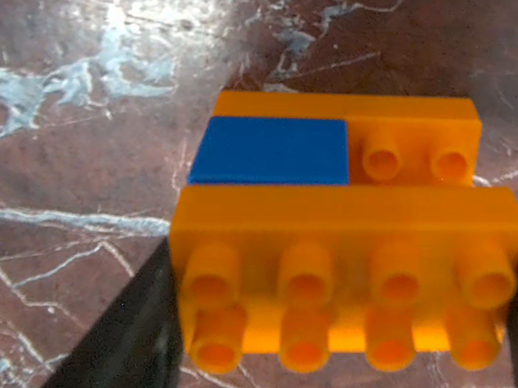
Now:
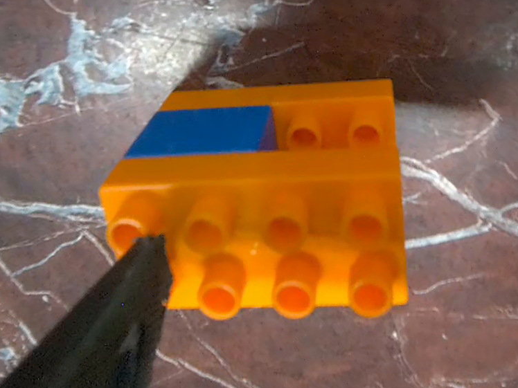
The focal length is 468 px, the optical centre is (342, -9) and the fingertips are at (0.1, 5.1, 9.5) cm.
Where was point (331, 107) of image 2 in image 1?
[414, 128]
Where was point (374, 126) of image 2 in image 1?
[461, 153]
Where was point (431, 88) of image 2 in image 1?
[512, 106]
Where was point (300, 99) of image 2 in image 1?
[377, 115]
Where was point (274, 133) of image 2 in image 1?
[350, 153]
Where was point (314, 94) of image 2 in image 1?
[393, 111]
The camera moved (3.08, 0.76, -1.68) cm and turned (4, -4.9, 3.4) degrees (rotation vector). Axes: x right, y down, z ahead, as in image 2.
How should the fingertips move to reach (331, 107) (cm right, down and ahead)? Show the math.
Match in image 1: (414, 128)
Lens distortion: small
With the camera's turn undone = (414, 128) rotated by (-4, 4.9, -3.4) degrees = (467, 161)
Parallax in x = 467 - 331 = 136 px
Pixels from centre = 467 - 342 = 125 px
Depth = (focal length * move right - pixels from centre * move ahead) / parallax = (468 * 3.08 - 125 * (-1.68)) / 136 = (1441.44 - (-210)) / 136 = 1651.44 / 136 = 12.1 cm
Right of the camera ~ -0.3 cm
Down from the camera ~ 2.8 cm
Offset = (right, down, depth) - fingertips = (-0.3, 2.8, 12.1) - (0.1, 5.1, 9.5) = (-0.4, -2.3, 2.6) cm
Would the fingertips close on that exact spot? no
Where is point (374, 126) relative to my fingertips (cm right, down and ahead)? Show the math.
Match in image 1: (461, 153)
Lens distortion: small
With the camera's turn undone = (461, 153) rotated by (-4, 4.9, -3.4) degrees = (520, 187)
Parallax in x = 520 - 374 = 146 px
Pixels from centre = 520 - 342 = 178 px
Depth = (focal length * move right - pixels from centre * move ahead) / parallax = (468 * 3.08 - 178 * (-1.68)) / 146 = (1441.44 - (-299.04)) / 146 = 1740.48 / 146 = 11.9 cm
Right of the camera ~ 0.8 cm
Down from the camera ~ 3.2 cm
Offset = (right, down, depth) - fingertips = (0.8, 3.2, 11.9) - (0.1, 5.1, 9.5) = (0.7, -1.9, 2.4) cm
Would the fingertips close on that exact spot? no
